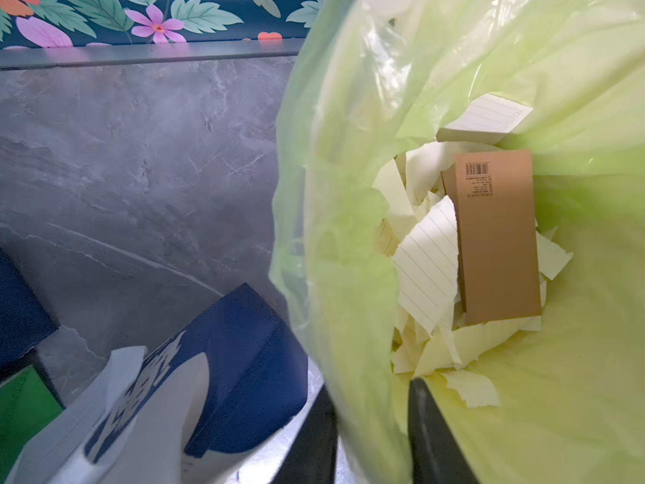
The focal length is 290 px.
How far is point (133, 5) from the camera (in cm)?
32.3
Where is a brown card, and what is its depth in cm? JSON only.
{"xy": [495, 188], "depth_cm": 22.2}
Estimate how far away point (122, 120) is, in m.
0.361
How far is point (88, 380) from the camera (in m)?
0.322
